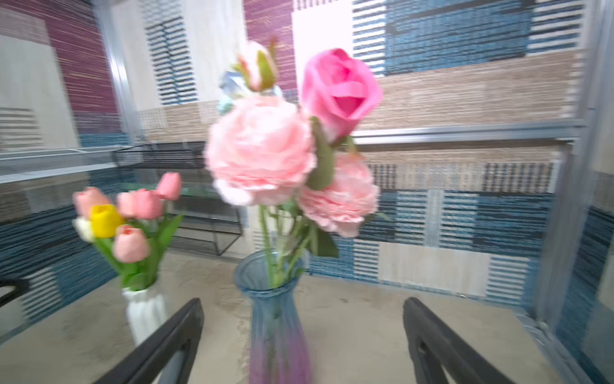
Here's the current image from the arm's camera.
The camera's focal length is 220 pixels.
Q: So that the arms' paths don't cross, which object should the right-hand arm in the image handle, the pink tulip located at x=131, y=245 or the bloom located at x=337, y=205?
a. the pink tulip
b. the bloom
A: b
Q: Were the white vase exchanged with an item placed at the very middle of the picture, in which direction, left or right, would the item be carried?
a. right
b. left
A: b
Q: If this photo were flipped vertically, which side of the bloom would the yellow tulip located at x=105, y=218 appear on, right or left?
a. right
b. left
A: b
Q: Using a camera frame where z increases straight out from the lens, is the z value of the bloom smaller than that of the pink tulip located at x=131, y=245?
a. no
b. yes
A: b
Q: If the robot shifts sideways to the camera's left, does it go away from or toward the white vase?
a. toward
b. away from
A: a
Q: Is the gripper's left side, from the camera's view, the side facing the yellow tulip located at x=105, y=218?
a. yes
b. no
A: a
